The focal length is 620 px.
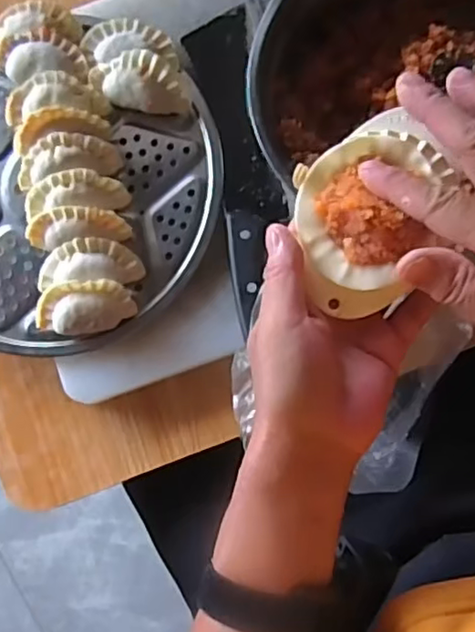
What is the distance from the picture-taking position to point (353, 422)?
0.981 ft

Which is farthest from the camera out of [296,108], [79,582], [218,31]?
[79,582]

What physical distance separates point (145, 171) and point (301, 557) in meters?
0.321

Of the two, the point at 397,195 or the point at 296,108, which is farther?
the point at 296,108

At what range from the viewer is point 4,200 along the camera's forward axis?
1.624ft

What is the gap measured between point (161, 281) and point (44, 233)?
0.093 meters

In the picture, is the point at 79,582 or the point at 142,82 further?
the point at 79,582

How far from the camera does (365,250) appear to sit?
1.021ft

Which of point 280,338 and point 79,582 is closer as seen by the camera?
point 280,338

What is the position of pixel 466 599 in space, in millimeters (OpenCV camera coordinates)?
(119, 148, 311)

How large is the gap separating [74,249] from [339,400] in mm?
250

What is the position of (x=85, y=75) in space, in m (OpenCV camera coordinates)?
(-0.117, -0.183, 0.489)

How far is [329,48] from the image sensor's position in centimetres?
47.5

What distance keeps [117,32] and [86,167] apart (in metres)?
0.112

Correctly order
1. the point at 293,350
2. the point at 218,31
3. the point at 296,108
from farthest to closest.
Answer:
the point at 218,31 → the point at 296,108 → the point at 293,350

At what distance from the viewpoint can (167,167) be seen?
0.485 metres

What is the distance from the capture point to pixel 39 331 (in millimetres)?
467

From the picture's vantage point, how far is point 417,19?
1.560ft

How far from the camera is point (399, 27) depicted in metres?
0.476

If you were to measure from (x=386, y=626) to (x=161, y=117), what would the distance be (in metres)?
0.388

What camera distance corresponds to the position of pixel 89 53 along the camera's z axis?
49.5cm

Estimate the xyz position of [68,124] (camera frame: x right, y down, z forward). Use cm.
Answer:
(-12.5, -14.0, 46.8)

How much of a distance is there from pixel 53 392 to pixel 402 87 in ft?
1.115
